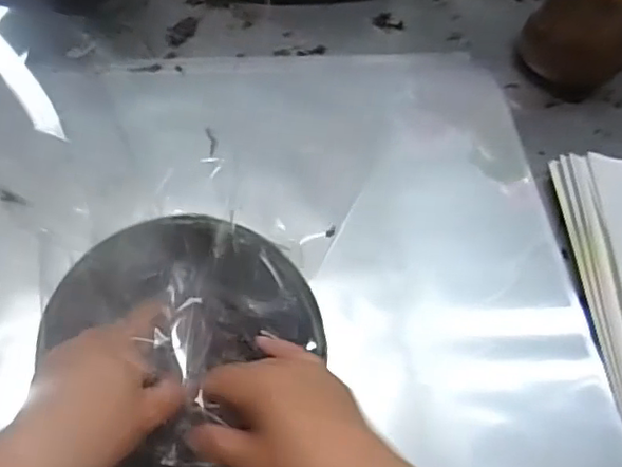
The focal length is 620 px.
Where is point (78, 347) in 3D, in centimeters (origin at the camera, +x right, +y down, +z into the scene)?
(-13.4, 6.5, 34.0)

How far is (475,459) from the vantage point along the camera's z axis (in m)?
0.499

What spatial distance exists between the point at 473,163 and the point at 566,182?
0.249 ft

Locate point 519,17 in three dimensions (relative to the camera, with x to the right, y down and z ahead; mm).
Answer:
(210, -227, 708)

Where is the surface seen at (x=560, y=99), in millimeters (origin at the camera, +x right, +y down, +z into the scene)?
(233, -129, 659)

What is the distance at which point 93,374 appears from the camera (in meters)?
0.335

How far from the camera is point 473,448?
1.645 feet

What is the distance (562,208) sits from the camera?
0.581 meters

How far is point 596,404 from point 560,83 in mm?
317

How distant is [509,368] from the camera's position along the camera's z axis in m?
0.510

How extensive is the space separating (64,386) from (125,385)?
33 mm

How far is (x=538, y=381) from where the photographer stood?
0.500m

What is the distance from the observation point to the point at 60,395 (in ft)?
1.064

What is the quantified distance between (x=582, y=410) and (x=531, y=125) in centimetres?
27.1

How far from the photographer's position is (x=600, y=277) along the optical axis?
0.552 meters

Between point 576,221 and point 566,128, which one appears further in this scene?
point 566,128

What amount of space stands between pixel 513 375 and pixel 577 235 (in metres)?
0.139

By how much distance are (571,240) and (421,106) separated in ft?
0.584

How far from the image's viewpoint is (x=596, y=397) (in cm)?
48.8
